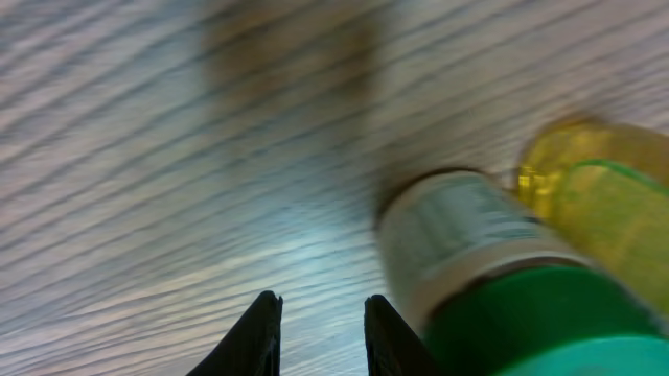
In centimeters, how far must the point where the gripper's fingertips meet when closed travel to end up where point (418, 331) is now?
2.8

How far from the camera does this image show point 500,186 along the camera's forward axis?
6.10 inches

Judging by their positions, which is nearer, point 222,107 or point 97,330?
point 222,107

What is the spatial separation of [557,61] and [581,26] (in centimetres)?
1.3

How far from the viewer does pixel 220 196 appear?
5.60 inches

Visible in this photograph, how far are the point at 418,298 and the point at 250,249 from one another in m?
0.083

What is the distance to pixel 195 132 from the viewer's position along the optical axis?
128 millimetres

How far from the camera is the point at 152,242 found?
150 mm

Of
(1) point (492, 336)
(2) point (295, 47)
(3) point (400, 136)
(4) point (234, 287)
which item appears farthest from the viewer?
(4) point (234, 287)

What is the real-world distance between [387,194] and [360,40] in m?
0.065

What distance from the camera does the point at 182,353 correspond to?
18.8cm

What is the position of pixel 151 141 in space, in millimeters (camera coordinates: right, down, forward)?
(-68, -17, 127)

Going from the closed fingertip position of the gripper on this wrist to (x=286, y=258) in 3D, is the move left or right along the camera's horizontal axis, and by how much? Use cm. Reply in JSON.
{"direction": "left", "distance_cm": 2.1}

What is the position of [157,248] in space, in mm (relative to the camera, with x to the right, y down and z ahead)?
(-78, 28, 151)

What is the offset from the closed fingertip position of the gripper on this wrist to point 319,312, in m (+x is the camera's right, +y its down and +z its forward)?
(-0.006, 0.034, 0.088)

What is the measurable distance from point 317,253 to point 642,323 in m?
0.116

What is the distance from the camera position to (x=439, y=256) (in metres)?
0.110

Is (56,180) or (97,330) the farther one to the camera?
(97,330)

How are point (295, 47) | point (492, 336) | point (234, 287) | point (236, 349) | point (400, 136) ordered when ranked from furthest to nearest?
1. point (234, 287)
2. point (400, 136)
3. point (295, 47)
4. point (492, 336)
5. point (236, 349)

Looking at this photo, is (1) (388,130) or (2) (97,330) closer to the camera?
(1) (388,130)

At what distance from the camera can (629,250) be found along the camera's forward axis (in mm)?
103

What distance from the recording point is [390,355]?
0.065m

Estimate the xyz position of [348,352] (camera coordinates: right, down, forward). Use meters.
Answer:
(0.010, 0.100, 0.203)

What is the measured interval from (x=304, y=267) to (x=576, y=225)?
114 millimetres

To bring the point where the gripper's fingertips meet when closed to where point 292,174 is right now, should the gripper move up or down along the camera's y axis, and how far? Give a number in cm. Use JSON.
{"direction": "up", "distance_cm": 4.0}

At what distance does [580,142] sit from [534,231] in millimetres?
55

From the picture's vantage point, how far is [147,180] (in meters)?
0.135
